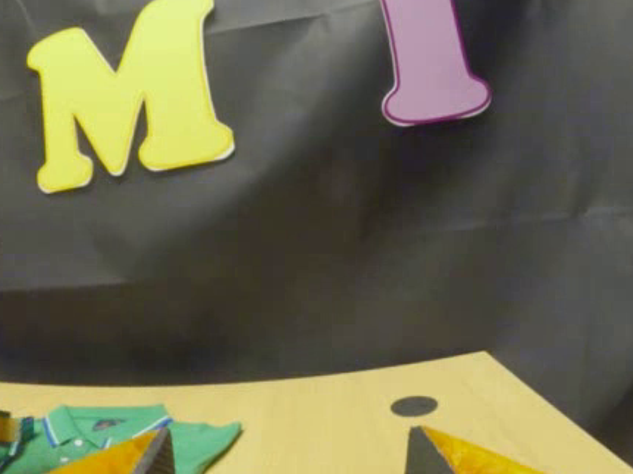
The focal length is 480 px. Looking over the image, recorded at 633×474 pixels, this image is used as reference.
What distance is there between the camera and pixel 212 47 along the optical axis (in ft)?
2.02

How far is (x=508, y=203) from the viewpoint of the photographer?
58.7 cm

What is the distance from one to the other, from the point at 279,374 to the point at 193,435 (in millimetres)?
218

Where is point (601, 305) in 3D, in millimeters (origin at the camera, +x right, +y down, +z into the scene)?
(386, 106, 546)

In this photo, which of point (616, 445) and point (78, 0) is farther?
point (78, 0)

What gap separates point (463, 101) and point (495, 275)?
0.870 feet

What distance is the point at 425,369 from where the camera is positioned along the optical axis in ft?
1.93

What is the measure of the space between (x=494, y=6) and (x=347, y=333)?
22.30 inches

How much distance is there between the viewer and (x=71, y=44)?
645 mm

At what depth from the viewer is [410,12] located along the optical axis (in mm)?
560

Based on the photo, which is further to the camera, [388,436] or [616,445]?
[616,445]

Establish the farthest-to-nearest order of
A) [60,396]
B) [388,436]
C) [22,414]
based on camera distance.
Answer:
1. [60,396]
2. [22,414]
3. [388,436]

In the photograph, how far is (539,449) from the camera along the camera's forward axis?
354 millimetres

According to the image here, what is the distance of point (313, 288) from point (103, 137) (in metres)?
0.40

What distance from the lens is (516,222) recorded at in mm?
587

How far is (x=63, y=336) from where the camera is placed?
2.193 feet

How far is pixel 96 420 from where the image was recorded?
0.49 meters

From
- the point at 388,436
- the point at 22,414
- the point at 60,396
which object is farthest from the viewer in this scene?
the point at 60,396

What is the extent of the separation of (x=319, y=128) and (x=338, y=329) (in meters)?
0.31

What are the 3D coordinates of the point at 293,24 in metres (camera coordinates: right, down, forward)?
(-0.029, -0.340, 0.599)

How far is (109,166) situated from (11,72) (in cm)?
32.6

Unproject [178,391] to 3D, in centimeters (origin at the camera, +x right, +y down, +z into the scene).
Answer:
(-19.3, 24.8, 61.1)
